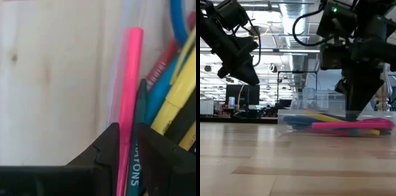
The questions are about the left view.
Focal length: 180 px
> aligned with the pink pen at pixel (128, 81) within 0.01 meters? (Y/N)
N
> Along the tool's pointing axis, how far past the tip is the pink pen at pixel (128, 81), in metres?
0.019 meters
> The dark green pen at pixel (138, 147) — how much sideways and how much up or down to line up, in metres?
0.004 meters to the right / 0.004 meters down
